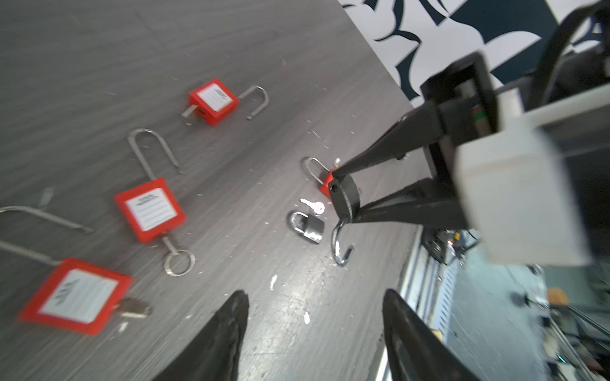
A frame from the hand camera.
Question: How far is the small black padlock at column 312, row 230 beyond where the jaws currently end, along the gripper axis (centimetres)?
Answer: 17.2 cm or so.

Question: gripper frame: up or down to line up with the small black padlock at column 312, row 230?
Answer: It's down in the gripper's frame.

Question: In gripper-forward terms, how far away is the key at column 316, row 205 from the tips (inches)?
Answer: About 8.3 in along the axis.

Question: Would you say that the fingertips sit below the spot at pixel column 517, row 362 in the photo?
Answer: No.

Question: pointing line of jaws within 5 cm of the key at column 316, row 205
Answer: no

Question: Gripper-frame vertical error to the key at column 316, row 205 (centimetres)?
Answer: You'd move 8.6 cm down.

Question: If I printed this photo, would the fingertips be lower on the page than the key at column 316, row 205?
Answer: Yes.

